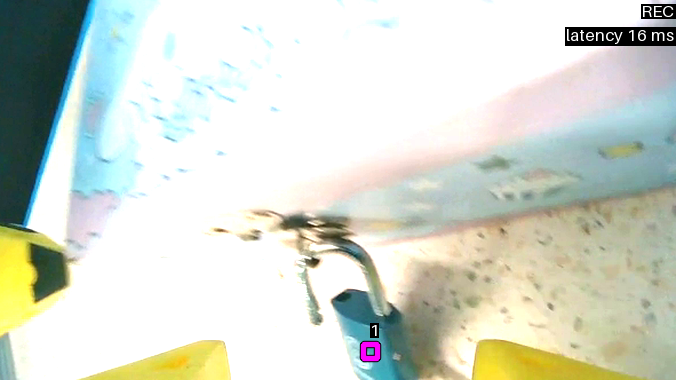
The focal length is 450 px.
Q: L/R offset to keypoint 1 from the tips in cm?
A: right: 0.6
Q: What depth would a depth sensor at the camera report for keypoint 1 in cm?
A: 11.7
